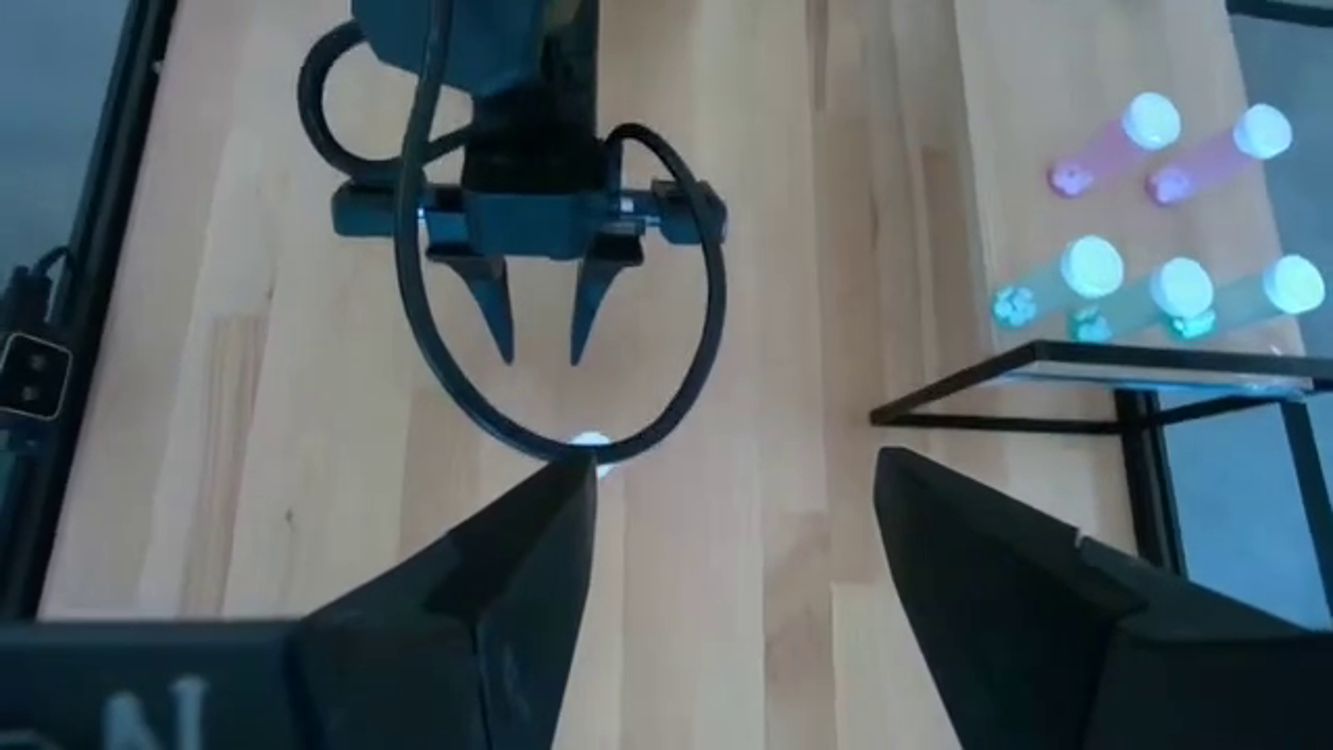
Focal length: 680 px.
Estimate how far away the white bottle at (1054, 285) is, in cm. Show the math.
Real span ≈ 6.5 cm
Opposite edges: (994, 316), (1118, 254)
Span in the image = sqrt((1118 - 994)^2 + (316 - 254)^2) = 139 px
Depth = focal length * real span / span in the image = 680 * 6.5 / 139 = 31.8 cm
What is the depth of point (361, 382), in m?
0.440
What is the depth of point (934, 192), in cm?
54.6
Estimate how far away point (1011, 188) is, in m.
0.379
